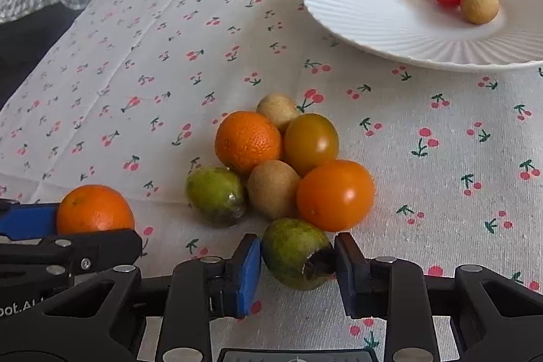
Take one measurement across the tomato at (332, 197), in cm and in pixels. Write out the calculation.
Physical span: about 3.5 cm
Edge pixels: (298, 209), (373, 183)
Span in pixels = sqrt((373 - 298)^2 + (209 - 183)^2) = 79 px
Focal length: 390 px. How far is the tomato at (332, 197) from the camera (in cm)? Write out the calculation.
Depth = focal length * physical span / span in pixels = 390 * 3.5 / 79 = 17.3 cm
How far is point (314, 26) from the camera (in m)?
0.293
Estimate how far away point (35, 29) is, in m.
0.596
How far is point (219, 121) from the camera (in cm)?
25.1
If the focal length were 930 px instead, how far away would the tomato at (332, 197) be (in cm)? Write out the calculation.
Depth = focal length * physical span / span in pixels = 930 * 3.5 / 79 = 41.2 cm
